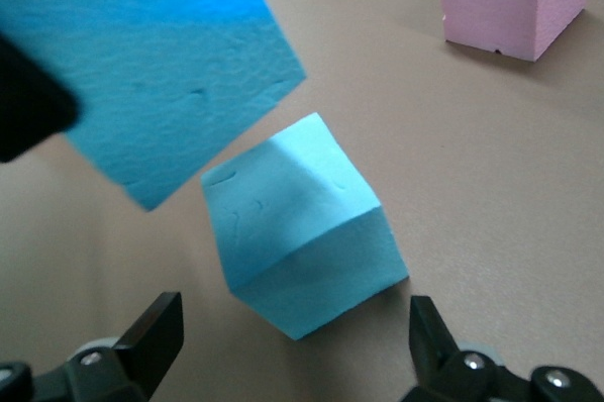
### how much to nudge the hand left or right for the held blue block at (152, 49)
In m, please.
Estimate: 0.039 metres to the left.

